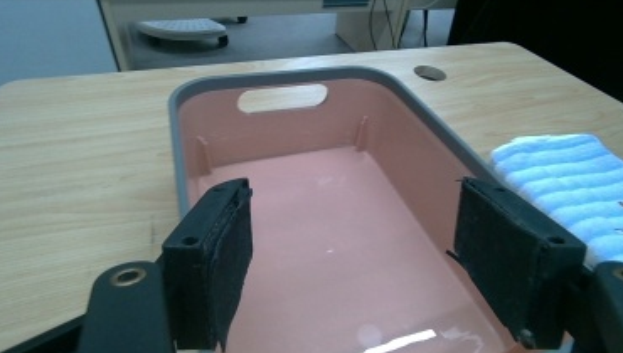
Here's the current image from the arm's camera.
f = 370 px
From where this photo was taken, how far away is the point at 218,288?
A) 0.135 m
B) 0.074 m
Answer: B
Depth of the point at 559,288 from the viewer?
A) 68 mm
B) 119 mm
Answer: A
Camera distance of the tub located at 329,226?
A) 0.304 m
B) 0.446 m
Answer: A
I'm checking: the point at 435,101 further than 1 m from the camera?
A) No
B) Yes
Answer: A
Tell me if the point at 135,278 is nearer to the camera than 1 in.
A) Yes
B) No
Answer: B
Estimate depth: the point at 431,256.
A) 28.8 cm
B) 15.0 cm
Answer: A
